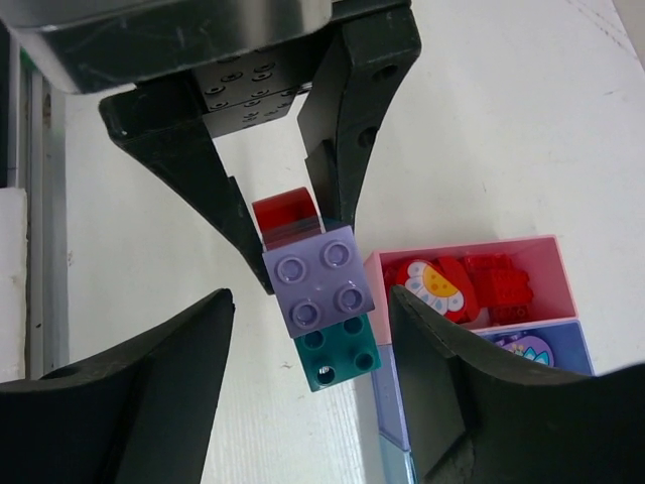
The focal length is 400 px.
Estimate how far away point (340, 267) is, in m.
0.134
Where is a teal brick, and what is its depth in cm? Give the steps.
Location: (337, 353)
Endpoints: (302, 365), (374, 340)
Span in pixels = sqrt((374 - 302)^2 + (365 - 340)^2) = 76 px
Real span: about 3.0 cm
Distance from the camera = focal length * real span / span in pixels = 400 * 3.0 / 76 = 15.8 cm
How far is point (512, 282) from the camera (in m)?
0.361
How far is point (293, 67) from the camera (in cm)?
12.4
